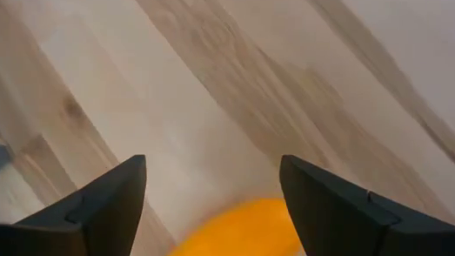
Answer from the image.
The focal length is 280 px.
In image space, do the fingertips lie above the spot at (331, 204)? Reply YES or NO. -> YES
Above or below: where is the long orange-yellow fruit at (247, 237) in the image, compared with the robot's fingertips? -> below
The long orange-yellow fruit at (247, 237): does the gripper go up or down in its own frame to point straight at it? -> down
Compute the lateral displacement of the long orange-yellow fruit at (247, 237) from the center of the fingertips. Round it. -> 0.02 metres to the right
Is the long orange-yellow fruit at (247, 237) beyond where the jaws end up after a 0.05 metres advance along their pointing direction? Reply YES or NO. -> NO
